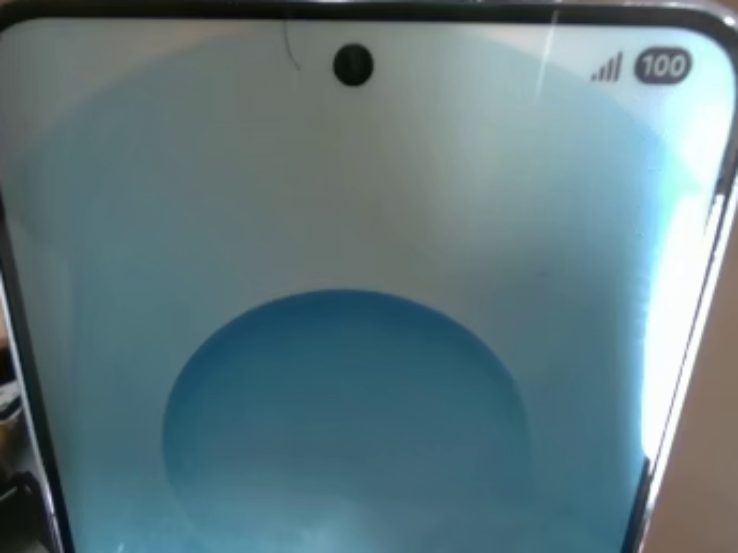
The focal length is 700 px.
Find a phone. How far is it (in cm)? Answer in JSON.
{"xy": [357, 204], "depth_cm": 6.7}
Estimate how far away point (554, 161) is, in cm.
6.5
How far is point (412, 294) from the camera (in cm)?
7.1
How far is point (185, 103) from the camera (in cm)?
6.3
